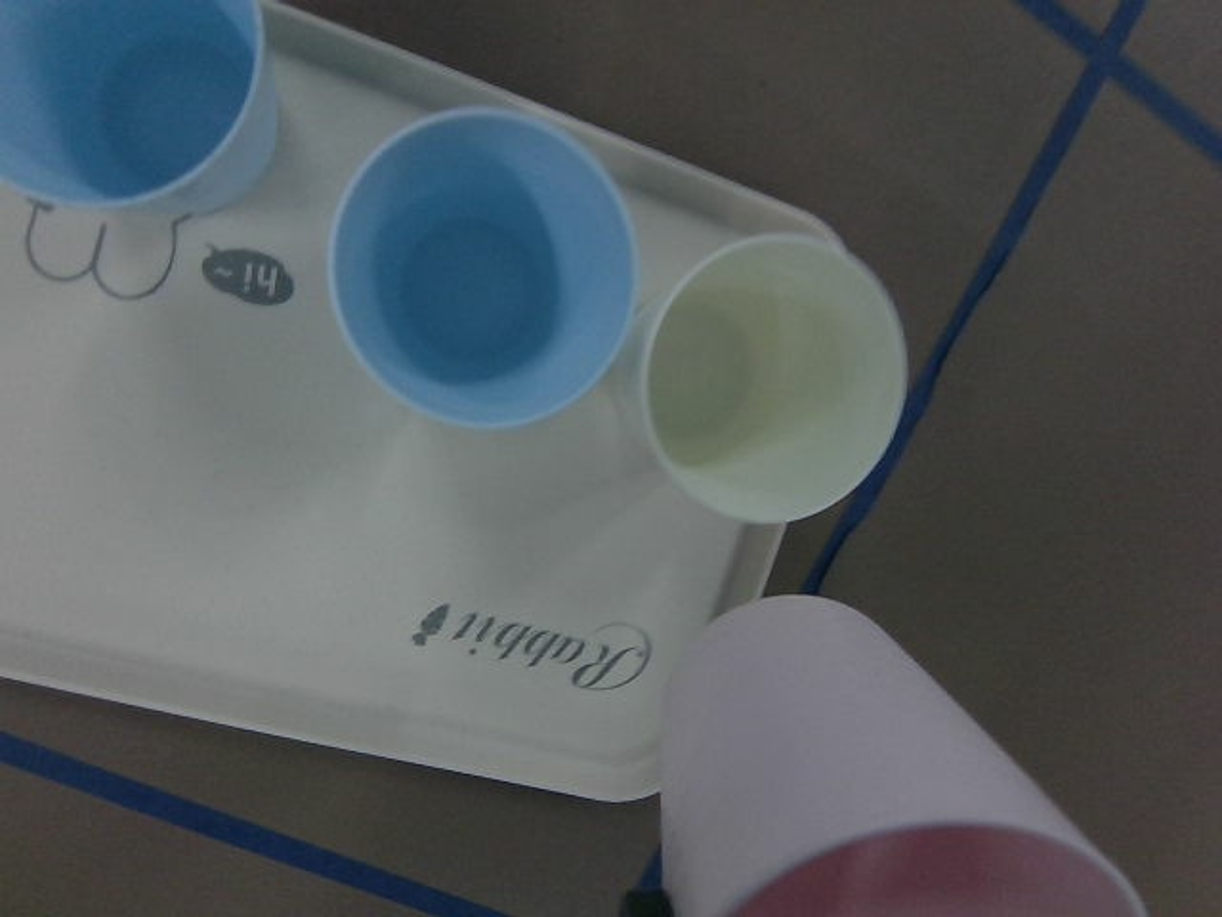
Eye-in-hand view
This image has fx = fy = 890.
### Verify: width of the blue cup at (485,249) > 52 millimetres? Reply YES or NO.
YES.

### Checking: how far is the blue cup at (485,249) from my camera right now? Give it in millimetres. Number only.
299

